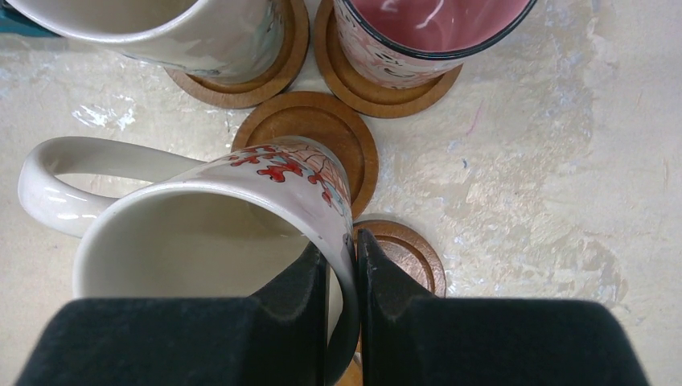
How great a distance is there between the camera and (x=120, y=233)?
0.12 metres

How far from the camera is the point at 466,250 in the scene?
282 mm

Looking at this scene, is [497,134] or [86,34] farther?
[497,134]

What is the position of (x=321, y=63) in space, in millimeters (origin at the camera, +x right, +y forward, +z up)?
(-19, 246, 96)

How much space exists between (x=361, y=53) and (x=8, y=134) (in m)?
0.28

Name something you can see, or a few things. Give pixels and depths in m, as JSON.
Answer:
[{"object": "pink-lined mug", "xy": [434, 24], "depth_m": 0.244}, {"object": "held cream mug", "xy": [201, 234], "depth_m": 0.171}]

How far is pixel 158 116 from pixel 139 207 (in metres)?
0.18

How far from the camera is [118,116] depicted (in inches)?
10.21

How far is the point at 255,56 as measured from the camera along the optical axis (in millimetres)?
200

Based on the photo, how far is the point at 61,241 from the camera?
0.897ft

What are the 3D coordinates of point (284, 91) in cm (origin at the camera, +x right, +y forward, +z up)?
(-4.6, 25.5, 7.9)

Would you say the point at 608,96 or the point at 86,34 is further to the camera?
the point at 608,96

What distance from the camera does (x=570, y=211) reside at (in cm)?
27.9

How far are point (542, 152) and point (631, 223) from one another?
0.10 meters

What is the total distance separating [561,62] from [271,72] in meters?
0.22

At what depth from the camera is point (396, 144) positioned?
0.876 feet

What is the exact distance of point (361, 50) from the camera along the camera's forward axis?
168mm

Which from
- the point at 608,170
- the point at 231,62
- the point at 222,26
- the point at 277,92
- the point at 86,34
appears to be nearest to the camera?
the point at 86,34
